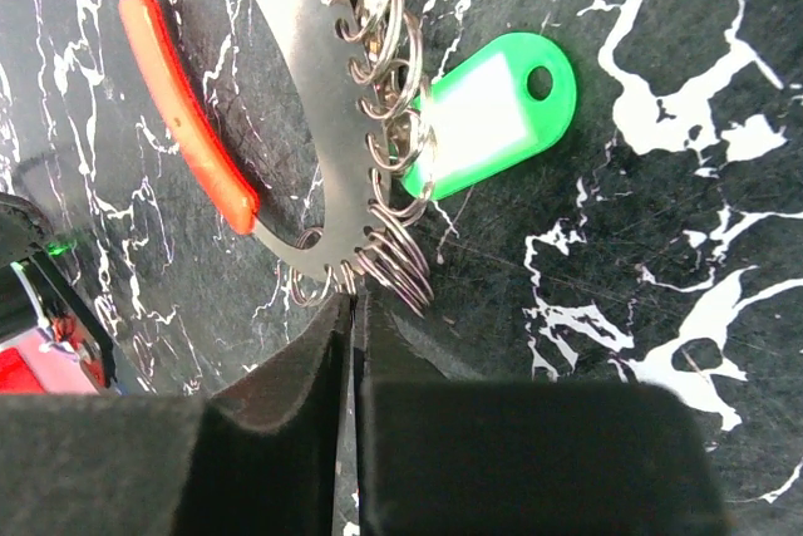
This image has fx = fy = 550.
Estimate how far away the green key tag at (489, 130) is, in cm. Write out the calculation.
Actual size ≈ 2.2 cm
Opposite edges: (458, 67), (508, 168)
Size in pixels = √((508 − 458)² + (168 − 67)²) = 113 px
Depth = focal length × actual size / size in pixels = 550 × 2.2 / 113 = 10.7 cm
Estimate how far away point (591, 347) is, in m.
0.115
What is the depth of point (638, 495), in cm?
3.0
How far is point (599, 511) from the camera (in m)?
0.029
